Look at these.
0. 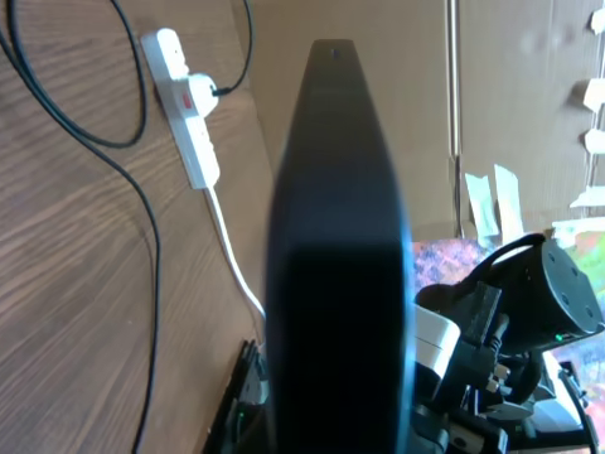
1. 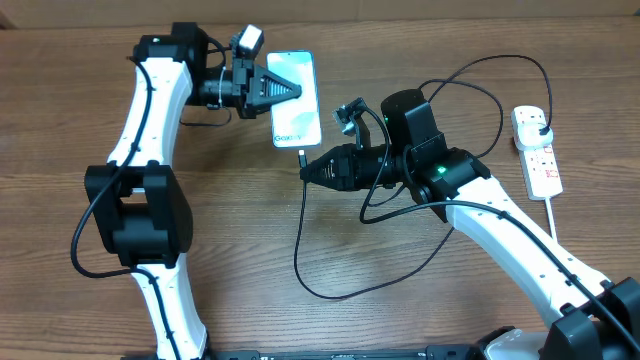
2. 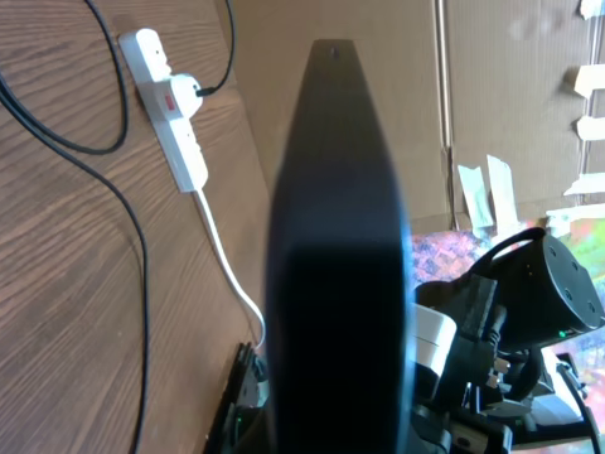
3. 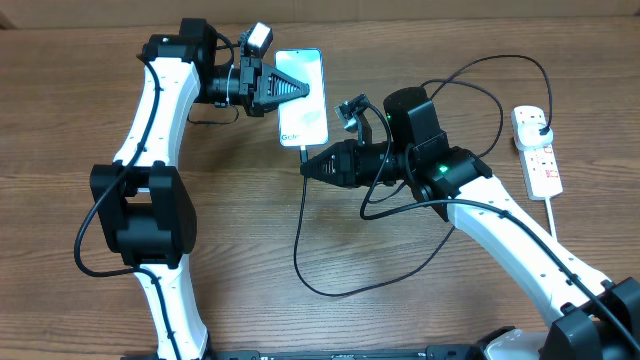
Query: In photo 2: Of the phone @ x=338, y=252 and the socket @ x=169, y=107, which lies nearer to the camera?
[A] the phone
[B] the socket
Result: [A] the phone
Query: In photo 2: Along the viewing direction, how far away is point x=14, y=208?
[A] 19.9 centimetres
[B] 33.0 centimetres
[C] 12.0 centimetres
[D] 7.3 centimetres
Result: [B] 33.0 centimetres
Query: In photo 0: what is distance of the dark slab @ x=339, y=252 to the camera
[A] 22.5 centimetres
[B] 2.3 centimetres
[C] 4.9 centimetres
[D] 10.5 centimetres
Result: [C] 4.9 centimetres
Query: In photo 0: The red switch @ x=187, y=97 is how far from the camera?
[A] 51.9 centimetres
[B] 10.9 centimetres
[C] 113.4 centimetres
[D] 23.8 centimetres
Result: [A] 51.9 centimetres
